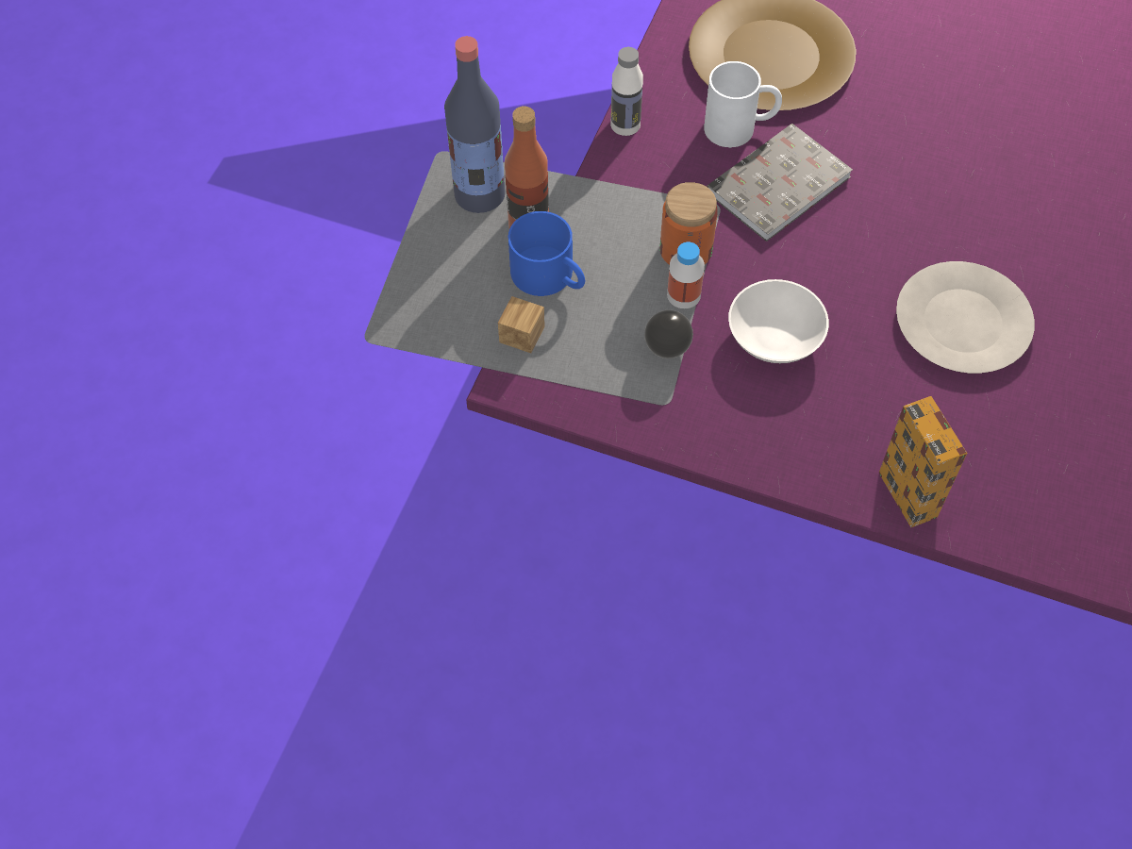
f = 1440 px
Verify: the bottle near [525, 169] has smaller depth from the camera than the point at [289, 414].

Yes.

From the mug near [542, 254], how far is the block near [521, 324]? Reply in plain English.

It's about 0.5 feet.

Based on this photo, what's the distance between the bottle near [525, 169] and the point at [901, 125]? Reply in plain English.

That's roughly 2.1 feet.

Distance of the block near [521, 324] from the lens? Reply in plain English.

6.5 feet or so.

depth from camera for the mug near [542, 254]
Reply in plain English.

Estimated at 6.9 feet.

